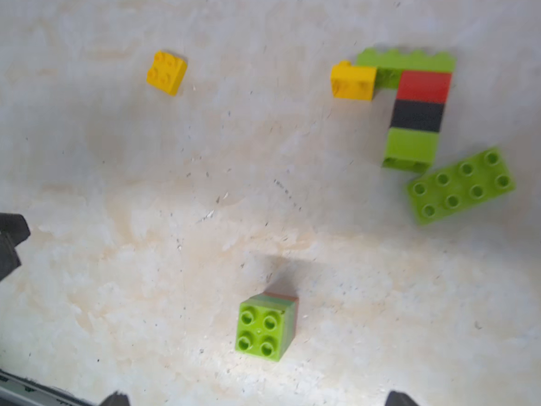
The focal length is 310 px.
> If a scanner bar swept this photo starting at its right side, which would it pass over sooner, the yellow brick at (167, 69) or the green brick at (476, 179)?
the green brick
> If the image is given a quarter turn clockwise, would the green brick at (476, 179) end up below or above the yellow brick at (167, 69)?
below
